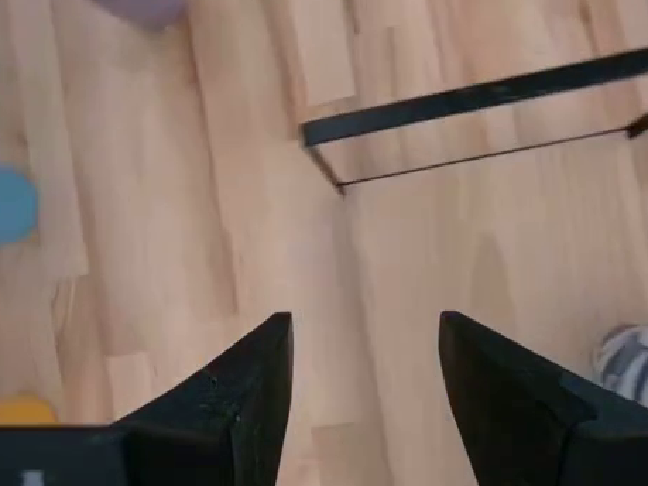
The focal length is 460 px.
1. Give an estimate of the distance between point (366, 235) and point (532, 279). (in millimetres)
119 millimetres.
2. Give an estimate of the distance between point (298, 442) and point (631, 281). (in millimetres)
282 millimetres.
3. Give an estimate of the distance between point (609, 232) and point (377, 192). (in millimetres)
159 millimetres.
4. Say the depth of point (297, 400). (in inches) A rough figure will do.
15 inches.
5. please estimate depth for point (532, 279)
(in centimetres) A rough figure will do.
31 centimetres.
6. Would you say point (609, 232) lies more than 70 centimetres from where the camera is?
No.
